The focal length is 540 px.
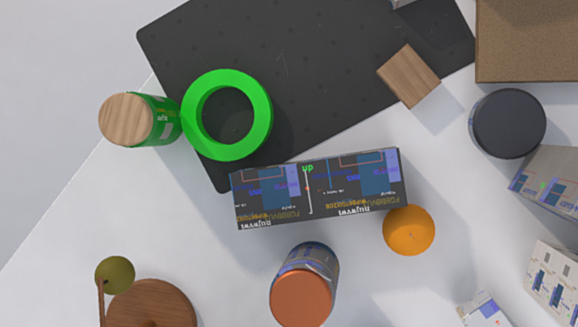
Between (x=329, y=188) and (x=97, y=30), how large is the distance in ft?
3.275

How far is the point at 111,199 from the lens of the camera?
735 millimetres

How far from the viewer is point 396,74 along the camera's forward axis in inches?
25.54

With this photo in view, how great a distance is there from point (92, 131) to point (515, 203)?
1085 millimetres

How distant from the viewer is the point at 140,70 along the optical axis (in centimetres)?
137.3

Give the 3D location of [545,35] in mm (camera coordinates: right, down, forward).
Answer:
(302, -151, 628)

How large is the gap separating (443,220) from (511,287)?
0.385 ft

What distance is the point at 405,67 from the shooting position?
64.7 cm

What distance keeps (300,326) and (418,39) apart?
0.372 metres

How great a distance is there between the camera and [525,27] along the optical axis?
2.067 ft

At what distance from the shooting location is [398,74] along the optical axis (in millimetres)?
649

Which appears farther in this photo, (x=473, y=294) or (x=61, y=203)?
(x=61, y=203)

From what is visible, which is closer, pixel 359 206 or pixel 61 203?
pixel 359 206

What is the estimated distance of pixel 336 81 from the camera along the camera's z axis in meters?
0.684

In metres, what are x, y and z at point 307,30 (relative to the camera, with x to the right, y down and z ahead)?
(0.023, -0.170, 0.686)

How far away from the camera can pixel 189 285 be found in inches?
28.65

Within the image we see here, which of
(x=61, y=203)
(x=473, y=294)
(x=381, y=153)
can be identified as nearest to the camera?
(x=381, y=153)
